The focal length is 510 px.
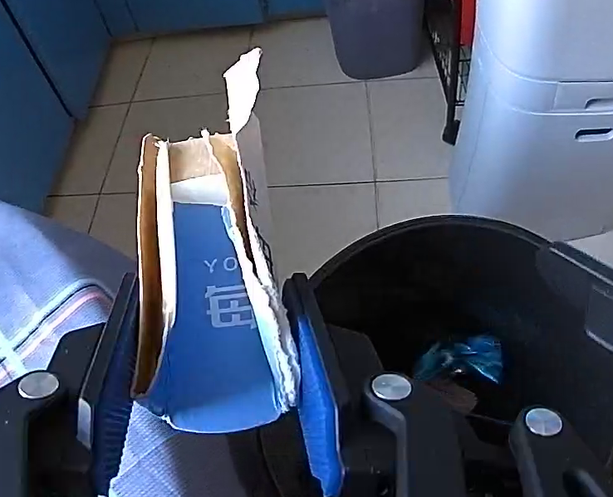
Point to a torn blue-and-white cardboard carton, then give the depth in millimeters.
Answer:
(208, 285), 108 millimeters

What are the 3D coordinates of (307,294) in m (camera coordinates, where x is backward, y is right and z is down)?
(-0.109, 0.000, 0.010)

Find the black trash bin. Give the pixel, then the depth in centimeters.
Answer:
(464,280), 35.8 centimeters

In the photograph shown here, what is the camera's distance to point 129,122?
116.1cm

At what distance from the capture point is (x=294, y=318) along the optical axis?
105mm

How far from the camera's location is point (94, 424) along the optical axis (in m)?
0.07

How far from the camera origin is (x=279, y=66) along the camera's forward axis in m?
1.21

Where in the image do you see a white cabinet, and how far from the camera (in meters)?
(598,36), 0.511 meters

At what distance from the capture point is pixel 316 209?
983 millimetres

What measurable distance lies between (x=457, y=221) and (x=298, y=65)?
3.268ft

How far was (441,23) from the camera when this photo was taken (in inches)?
40.75

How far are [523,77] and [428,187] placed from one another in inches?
15.98

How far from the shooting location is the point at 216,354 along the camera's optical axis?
0.10 meters

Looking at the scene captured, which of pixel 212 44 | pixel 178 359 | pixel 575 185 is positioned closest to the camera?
pixel 178 359

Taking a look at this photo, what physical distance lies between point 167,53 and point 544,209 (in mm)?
1035

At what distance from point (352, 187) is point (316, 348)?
0.92 metres

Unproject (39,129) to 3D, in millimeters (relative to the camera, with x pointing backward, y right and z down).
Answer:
(-982, -576, -249)

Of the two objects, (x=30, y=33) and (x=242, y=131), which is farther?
(x=30, y=33)

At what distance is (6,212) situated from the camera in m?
0.27
